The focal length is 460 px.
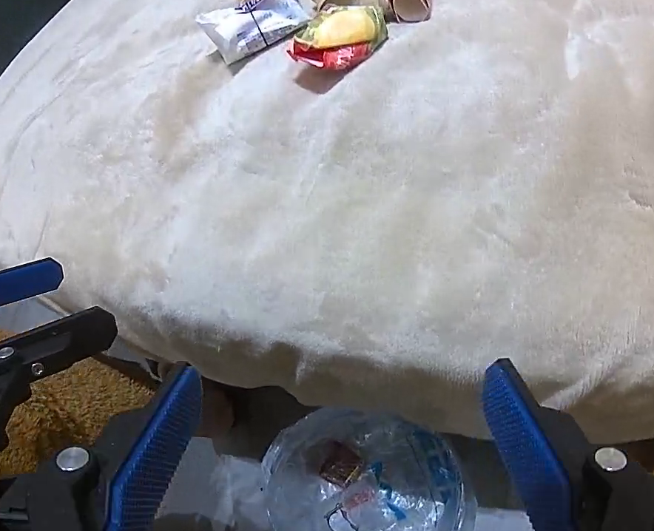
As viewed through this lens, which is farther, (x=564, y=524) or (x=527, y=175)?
(x=527, y=175)

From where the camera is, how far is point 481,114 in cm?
25.0

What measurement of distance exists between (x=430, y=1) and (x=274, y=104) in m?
0.15

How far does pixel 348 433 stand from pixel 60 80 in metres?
0.59

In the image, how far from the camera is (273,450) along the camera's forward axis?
0.52 meters

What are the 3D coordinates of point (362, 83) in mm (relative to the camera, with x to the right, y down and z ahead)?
(23, -121, 284)

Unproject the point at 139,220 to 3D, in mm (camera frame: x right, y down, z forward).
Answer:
(-137, -32, 311)

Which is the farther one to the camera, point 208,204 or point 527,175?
point 208,204

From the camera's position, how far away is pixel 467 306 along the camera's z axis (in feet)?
0.74

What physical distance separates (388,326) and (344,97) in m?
0.15

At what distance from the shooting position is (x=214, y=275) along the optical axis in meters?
0.28

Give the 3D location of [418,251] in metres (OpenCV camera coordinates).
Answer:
(0.049, -0.007, 0.241)

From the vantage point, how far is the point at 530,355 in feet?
0.70

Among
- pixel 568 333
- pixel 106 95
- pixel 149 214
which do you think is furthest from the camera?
pixel 106 95

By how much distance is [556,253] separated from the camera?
21.3 cm

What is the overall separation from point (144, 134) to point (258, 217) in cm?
13.3

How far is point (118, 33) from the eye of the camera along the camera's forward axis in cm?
42.3

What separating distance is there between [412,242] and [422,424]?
157 mm

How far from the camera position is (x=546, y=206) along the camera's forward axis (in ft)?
0.72

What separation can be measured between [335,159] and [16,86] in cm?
48.8

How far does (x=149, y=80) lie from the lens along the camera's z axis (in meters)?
0.35

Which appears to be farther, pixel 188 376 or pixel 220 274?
pixel 220 274

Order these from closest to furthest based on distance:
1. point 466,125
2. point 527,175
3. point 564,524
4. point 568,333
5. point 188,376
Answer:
point 564,524, point 188,376, point 568,333, point 527,175, point 466,125
